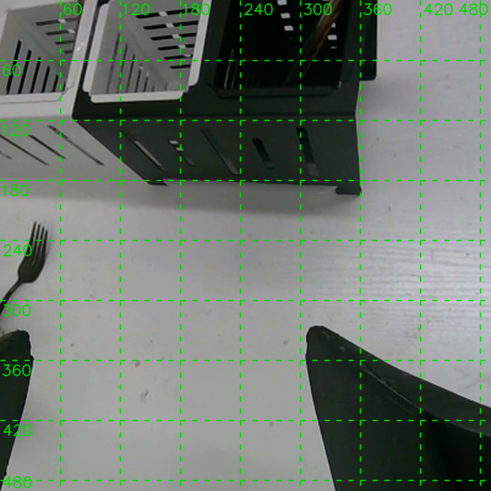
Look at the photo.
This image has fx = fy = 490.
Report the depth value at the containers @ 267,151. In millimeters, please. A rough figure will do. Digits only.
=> 330
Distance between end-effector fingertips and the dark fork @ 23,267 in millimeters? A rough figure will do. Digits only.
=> 370
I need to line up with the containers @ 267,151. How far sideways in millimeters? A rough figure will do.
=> right 63
